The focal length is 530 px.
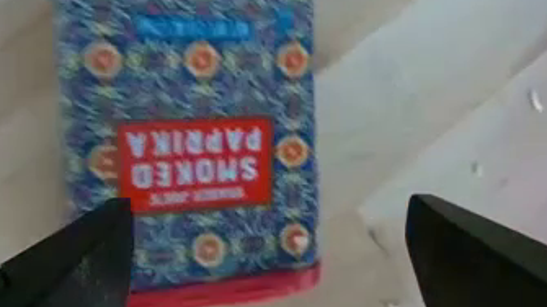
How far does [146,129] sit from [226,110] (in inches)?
0.80

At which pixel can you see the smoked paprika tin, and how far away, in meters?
(186, 131), 0.126 meters

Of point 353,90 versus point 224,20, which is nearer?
point 224,20

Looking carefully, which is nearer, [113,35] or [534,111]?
[113,35]

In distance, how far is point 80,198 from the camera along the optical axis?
0.118 metres

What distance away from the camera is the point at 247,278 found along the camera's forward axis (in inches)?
5.20

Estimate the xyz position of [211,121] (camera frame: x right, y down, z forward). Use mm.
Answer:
(-15, -8, 129)

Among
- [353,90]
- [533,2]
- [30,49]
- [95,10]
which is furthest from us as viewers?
[533,2]

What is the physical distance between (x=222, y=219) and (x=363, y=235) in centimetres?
7.6

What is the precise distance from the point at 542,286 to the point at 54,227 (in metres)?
0.132

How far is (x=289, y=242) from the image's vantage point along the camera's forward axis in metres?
0.138

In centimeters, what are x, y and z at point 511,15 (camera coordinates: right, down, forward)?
(8.9, -5.2, 20.5)

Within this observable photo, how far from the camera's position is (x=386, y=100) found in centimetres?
19.0

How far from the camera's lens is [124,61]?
11.9cm

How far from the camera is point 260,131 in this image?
133 millimetres

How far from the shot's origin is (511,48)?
0.677 feet

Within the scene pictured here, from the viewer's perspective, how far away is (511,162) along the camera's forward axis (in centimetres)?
21.1

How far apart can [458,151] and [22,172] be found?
151 millimetres
